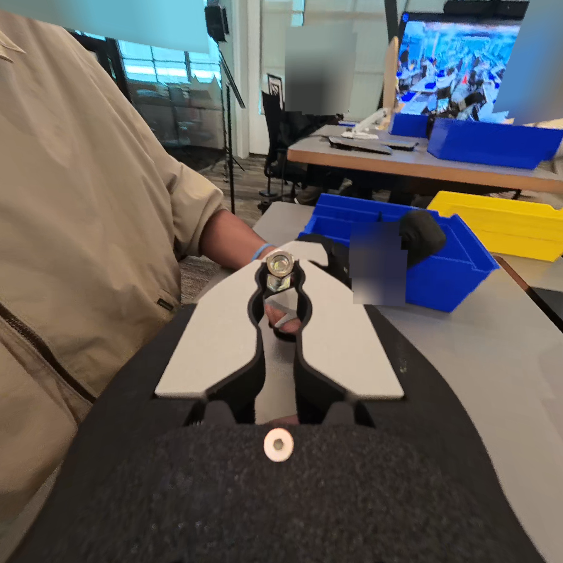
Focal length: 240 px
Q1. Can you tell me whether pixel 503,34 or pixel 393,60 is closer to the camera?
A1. Pixel 393,60

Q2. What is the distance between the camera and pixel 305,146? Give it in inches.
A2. Roughly 30.4 in

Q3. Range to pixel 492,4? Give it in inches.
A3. Roughly 93.9 in

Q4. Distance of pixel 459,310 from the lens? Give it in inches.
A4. Roughly 15.8 in

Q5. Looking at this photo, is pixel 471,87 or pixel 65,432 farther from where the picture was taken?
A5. Pixel 471,87

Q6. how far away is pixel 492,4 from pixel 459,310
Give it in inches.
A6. Roughly 154.3 in

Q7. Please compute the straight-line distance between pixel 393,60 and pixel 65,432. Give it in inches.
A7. Roughly 52.2 in

